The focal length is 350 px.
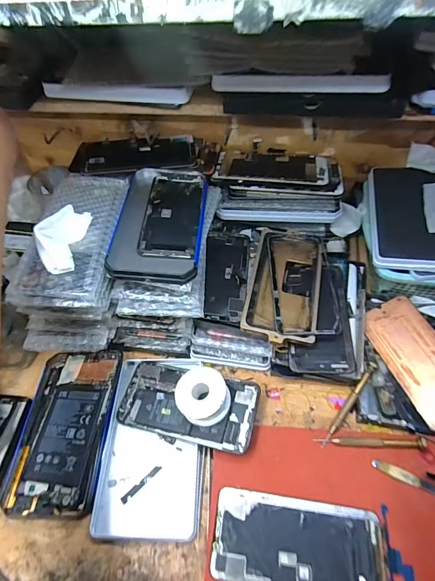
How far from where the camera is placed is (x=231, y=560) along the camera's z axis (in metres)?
0.314

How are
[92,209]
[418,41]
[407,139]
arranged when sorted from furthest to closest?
[407,139] > [92,209] > [418,41]

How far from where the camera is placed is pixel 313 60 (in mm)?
337

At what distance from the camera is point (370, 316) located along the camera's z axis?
44.8cm

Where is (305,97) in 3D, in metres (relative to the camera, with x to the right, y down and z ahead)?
(0.093, -0.203, 0.370)

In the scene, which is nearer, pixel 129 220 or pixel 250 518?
pixel 250 518

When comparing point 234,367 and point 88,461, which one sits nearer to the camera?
point 88,461

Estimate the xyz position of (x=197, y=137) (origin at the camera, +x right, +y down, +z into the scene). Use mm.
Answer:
(-29, -215, 495)

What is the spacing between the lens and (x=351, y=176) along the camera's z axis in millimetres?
518

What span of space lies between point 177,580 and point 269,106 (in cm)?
47.6

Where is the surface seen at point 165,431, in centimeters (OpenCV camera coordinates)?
(-5.7, 15.4, 38.4)

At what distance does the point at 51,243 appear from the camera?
1.147 ft

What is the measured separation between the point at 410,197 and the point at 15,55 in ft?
1.782

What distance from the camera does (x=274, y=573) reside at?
1.008ft

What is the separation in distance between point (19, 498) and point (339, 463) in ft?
1.050

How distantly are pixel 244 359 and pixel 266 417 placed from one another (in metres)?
0.071

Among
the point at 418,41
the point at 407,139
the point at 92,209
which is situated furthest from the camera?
the point at 407,139

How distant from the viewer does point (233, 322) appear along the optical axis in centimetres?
41.2

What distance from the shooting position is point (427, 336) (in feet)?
1.350

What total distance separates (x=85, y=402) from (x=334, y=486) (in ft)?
0.904

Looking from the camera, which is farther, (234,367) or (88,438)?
(234,367)

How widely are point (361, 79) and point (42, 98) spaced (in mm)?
364

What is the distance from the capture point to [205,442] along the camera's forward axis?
1.203 ft
